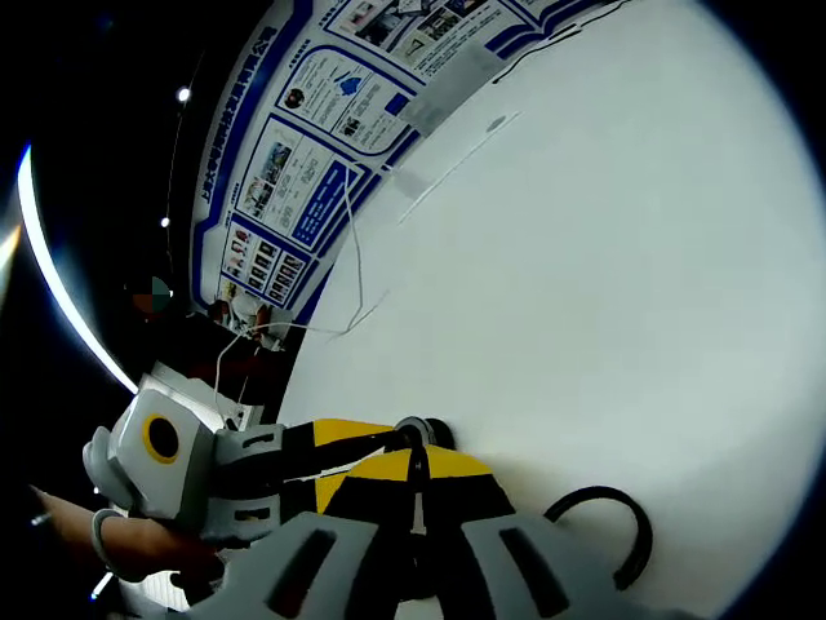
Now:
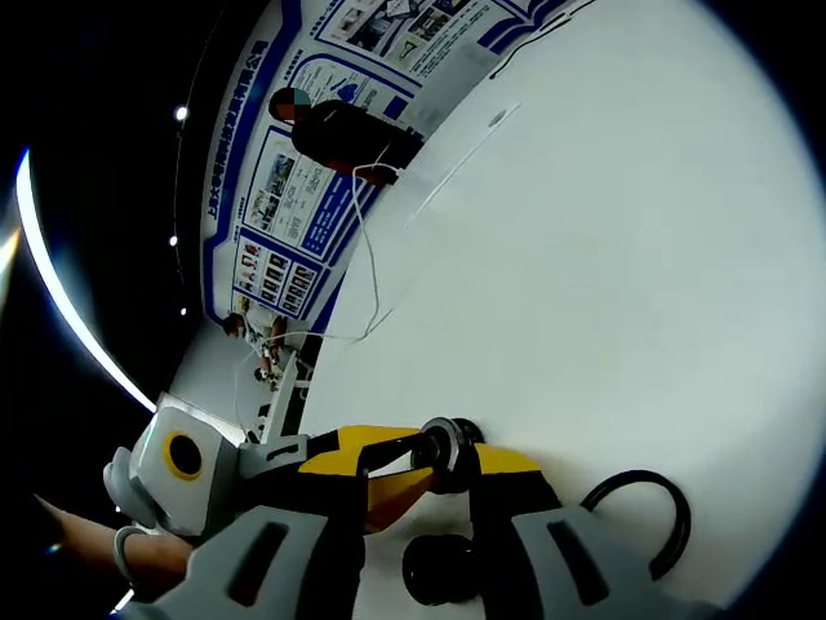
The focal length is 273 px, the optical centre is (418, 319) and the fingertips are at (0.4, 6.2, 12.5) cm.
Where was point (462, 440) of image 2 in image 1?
[434, 440]
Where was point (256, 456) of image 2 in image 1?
[232, 443]
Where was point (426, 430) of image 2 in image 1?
[399, 428]
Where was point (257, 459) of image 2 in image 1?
[233, 446]
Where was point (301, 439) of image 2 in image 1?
[277, 429]
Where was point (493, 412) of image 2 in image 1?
[466, 414]
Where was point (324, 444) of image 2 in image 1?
[299, 436]
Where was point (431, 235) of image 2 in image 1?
[420, 236]
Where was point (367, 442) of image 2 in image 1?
[340, 436]
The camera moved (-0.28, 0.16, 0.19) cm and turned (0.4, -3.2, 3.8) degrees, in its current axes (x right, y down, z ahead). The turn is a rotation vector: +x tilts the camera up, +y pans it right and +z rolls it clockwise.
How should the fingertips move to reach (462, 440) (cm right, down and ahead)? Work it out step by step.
In image 1: (434, 440)
Lens distortion: small
Corrected for the turn = (434, 440) rotated by (-0.4, 3.2, -3.8) degrees = (458, 441)
Parallax in x = 458 - 462 = -4 px, too small to triangulate
Depth by eye: about 12.2 cm
Right of the camera: about 2.2 cm
Down from the camera: about 5.9 cm
Offset = (right, down, depth) - fingertips = (2.2, 5.9, 12.2) - (0.4, 6.2, 12.5) = (1.8, -0.3, -0.3) cm
Would closing now pinch that exact spot? yes
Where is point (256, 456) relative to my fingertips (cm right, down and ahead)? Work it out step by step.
In image 1: (232, 443)
Lens distortion: too large to triangulate
Depth by eye: about 14.0 cm
Right of the camera: about -10.7 cm
Down from the camera: about 9.1 cm
Offset = (right, down, depth) - fingertips = (-10.7, 9.1, 14.0) - (0.4, 6.2, 12.5) = (-11.1, 2.9, 1.5) cm
Would closing now pinch that exact spot? no
